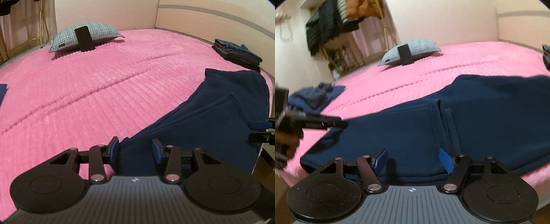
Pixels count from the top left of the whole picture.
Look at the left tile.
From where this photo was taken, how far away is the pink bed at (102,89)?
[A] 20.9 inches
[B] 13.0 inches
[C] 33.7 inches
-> [B] 13.0 inches
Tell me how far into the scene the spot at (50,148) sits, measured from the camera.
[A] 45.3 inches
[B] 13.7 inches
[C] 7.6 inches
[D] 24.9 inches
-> [C] 7.6 inches
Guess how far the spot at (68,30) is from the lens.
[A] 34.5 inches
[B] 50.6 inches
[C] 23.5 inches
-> [C] 23.5 inches
